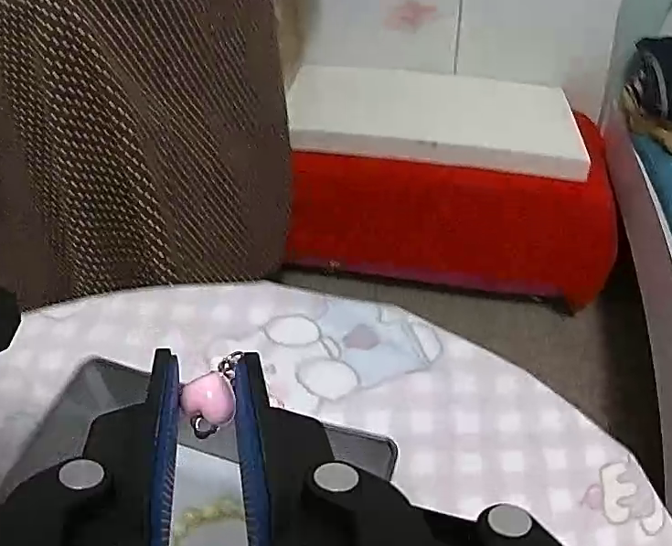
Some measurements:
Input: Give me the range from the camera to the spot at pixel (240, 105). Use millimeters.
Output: 839
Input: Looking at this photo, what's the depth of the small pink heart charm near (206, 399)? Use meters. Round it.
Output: 0.12
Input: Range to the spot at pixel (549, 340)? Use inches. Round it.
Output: 47
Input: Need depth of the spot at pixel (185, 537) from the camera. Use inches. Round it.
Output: 9
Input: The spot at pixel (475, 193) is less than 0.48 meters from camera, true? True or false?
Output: false
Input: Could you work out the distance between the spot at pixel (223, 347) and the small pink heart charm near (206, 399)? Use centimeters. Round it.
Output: 21
